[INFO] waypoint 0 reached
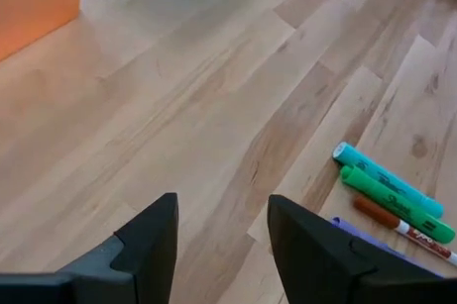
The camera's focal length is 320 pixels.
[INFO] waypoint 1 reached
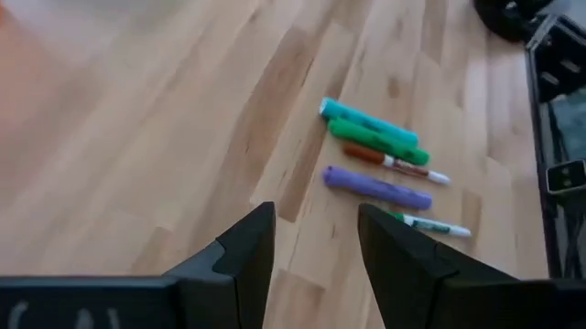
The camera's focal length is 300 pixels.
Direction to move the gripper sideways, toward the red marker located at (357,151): right.
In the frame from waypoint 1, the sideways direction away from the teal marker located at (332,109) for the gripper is left.
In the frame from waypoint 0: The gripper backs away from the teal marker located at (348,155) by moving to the left.
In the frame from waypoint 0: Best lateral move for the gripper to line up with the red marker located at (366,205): right.
